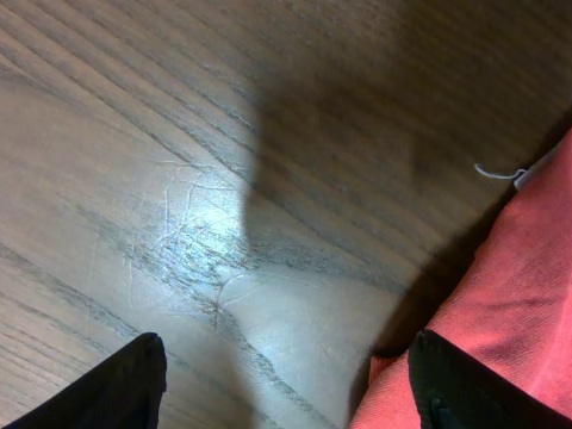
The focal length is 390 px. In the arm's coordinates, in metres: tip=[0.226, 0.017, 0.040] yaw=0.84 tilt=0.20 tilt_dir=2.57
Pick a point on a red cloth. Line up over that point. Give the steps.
Red cloth: at (553, 311)
Spot straight below the gripper: (289, 268)
Offset right in the picture: about 0.094 m
Offset up in the picture: about -0.010 m
Picture right, in the arm's axes = (cos(yaw), sin(yaw)) = (cos(0.84), sin(0.84)) = (0.667, 0.745)
Picture up, in the arm's axes = (-sin(yaw), cos(yaw)) = (-0.745, 0.667)
Move = offset right * picture right + offset up * picture up = 0.094 * (0.667, 0.745) + (-0.010) * (-0.745, 0.667) = (0.070, 0.063) m
Goal = tip + move = (0.226, 0.017) + (0.070, 0.063) = (0.296, 0.080) m
Distance to move = sqrt(0.070^2 + 0.063^2) = 0.094 m
Lined up to begin with (within 0.02 m)? 0.094 >= 0.02, so no
